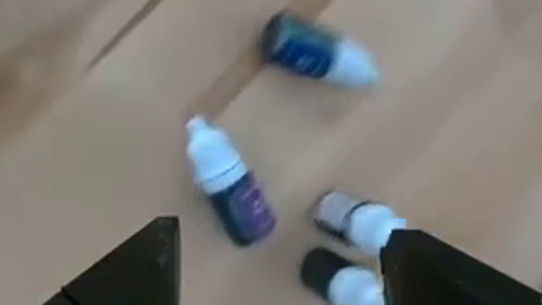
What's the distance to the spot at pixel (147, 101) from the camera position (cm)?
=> It's roughly 21 centimetres from the lens.
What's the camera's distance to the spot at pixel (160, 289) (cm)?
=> Close to 8 centimetres.
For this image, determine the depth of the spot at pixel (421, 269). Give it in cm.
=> Its depth is about 9 centimetres.
